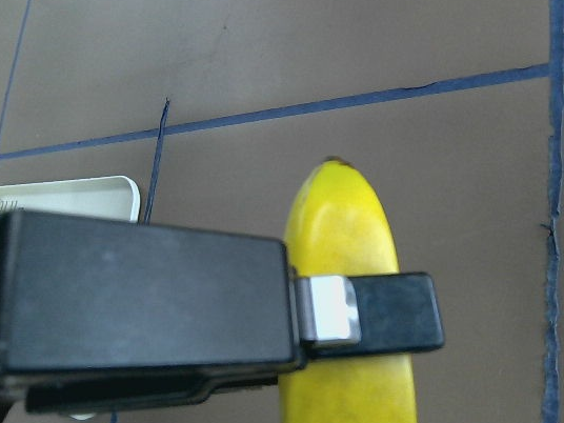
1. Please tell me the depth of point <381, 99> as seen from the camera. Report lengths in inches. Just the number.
15.7
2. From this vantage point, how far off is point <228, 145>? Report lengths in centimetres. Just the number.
49.1
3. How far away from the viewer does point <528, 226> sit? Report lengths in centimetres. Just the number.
31.4
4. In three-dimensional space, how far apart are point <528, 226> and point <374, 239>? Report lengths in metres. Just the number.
0.232
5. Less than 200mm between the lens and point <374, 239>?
Yes
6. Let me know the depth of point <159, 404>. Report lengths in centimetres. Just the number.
11.0
